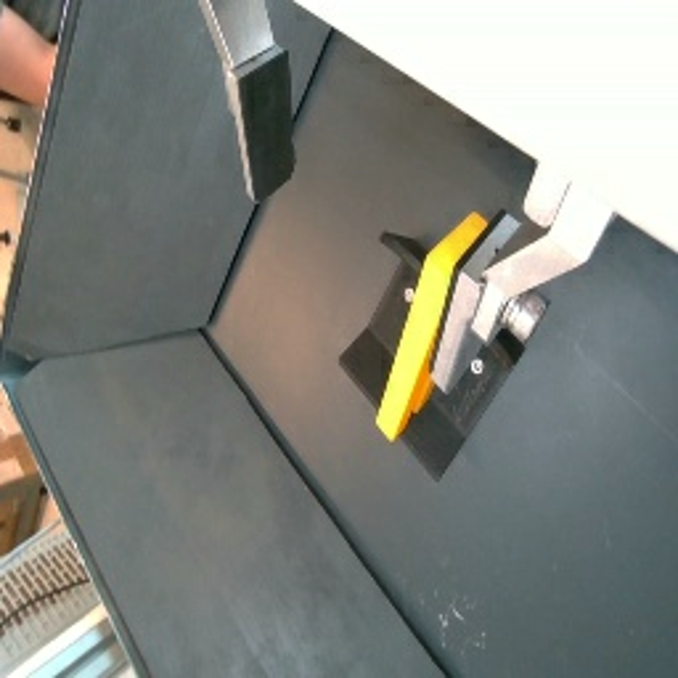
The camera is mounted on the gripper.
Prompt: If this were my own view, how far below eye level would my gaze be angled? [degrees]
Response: about 61°

